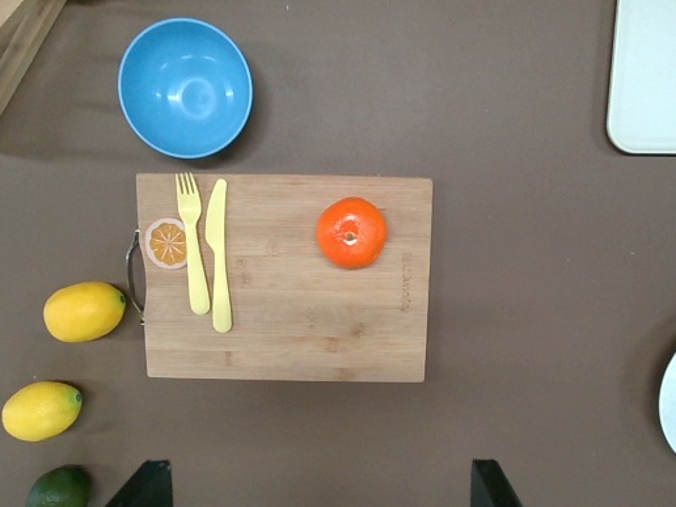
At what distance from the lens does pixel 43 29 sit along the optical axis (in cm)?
55.8

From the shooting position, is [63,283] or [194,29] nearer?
[194,29]

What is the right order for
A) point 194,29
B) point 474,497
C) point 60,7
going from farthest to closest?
point 60,7
point 194,29
point 474,497

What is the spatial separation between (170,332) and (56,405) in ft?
0.487

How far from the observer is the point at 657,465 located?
0.610m

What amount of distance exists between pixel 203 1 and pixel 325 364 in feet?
1.384

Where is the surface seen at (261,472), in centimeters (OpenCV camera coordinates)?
(-9.6, 27.3, 62.2)

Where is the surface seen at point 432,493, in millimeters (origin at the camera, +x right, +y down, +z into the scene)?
(120, 303, 620)

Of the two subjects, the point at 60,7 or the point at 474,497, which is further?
the point at 60,7

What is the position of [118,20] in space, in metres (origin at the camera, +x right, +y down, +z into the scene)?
(-0.236, -0.251, 0.565)

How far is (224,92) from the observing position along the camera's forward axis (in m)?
0.557

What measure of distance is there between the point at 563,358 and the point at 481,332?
0.108m

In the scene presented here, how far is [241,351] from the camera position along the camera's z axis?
0.592 metres

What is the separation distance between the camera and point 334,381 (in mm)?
606

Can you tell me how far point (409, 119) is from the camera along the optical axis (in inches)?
22.45

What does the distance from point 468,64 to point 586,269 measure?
0.271 metres

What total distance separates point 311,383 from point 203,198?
0.249 metres

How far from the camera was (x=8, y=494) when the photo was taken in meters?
0.634

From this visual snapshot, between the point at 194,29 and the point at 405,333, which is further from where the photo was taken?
the point at 405,333

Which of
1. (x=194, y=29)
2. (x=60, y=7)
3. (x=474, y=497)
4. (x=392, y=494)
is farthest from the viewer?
(x=392, y=494)

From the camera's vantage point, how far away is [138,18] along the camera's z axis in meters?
0.564

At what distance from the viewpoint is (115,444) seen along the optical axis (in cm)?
62.2

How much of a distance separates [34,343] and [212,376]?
21.9cm
